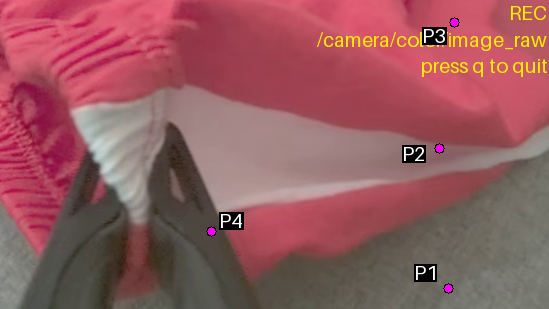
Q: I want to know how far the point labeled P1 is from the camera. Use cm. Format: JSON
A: {"estimate_cm": 15.6}
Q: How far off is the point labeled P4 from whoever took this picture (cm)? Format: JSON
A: {"estimate_cm": 7.8}
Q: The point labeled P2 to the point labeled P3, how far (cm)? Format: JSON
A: {"estimate_cm": 6.6}
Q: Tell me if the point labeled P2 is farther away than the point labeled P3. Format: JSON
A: {"estimate": false}
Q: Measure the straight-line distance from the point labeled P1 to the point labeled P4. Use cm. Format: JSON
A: {"estimate_cm": 9.7}
